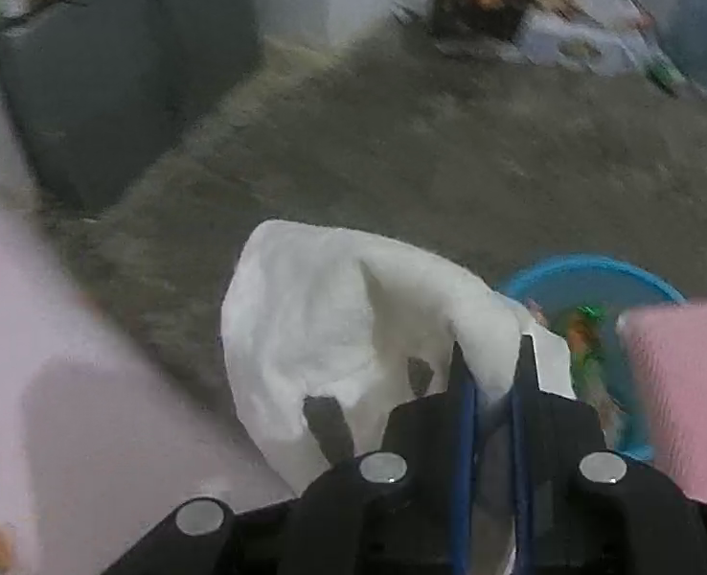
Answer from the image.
**Can you tell if the spot at pixel (399, 227) is more than 80 cm away from the camera? True or false?**
true

**Can you tell if the spot at pixel (621, 210) is more than 40 cm away from the camera? True or false?**
true

**Can you tell if the spot at pixel (503, 326) is more than 18 cm away from the camera? True or false?**
false

**Can you tell if the spot at pixel (683, 396) is more than 8.2 cm away from the camera? True or false?**
true

**Can you tell if the spot at pixel (490, 191) is more than 200 cm away from the camera? True or false?**
false

